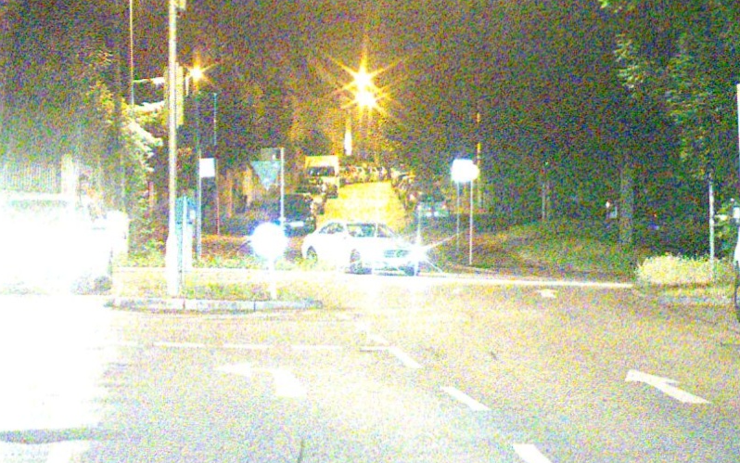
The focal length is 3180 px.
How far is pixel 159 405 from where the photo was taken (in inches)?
901

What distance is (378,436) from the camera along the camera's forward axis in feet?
66.6

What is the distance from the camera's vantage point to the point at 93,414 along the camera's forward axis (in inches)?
856

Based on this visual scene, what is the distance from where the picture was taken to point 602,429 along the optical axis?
2082 cm

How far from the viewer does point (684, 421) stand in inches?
861

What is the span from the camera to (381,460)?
18.5 meters

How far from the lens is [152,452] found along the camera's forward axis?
61.7 ft

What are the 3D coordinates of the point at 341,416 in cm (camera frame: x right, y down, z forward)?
(-20, 126, 2192)

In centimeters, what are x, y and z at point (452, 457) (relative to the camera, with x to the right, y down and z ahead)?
(50, 134, 1899)

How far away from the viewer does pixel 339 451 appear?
1908 centimetres

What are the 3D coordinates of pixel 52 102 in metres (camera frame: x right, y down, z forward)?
(-7.68, -3.10, 77.03)

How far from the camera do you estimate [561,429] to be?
2079cm
